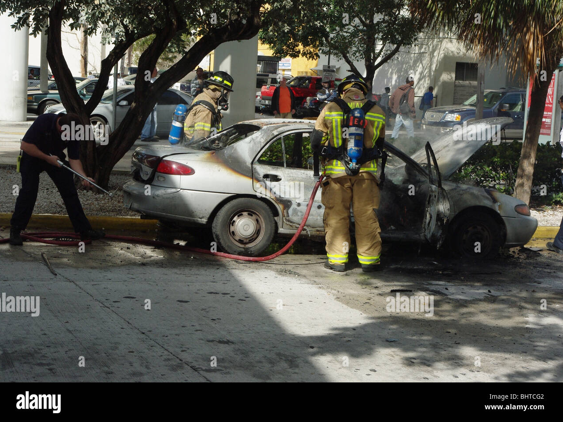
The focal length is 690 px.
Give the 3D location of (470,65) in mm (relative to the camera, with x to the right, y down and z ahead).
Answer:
(8579, -6606, 31204)

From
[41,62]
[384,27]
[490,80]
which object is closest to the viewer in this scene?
[384,27]

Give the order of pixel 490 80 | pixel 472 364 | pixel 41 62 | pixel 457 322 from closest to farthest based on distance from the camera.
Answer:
pixel 472 364
pixel 457 322
pixel 41 62
pixel 490 80

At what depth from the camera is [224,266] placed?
275 inches

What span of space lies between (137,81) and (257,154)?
3.11 metres

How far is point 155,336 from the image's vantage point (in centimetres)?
476

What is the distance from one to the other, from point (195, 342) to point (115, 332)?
573mm

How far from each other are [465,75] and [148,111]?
966 inches

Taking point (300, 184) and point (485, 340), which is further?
point (300, 184)

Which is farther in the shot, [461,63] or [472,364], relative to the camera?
[461,63]

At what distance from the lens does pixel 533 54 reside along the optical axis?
8.36 meters

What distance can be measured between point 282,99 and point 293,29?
23.6 feet

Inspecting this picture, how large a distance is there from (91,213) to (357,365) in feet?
17.3

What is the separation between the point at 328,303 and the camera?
5915 mm

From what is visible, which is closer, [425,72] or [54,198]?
[54,198]

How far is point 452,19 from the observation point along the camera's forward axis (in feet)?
29.4

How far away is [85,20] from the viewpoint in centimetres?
914

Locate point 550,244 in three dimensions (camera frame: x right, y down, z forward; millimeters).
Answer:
(3428, 429, 8780)

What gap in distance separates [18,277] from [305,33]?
638 inches

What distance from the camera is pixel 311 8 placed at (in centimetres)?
1002

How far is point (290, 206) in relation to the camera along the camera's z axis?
7367 mm

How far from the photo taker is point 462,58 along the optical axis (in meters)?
30.8

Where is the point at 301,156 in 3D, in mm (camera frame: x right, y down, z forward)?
(215, -596, 7555)
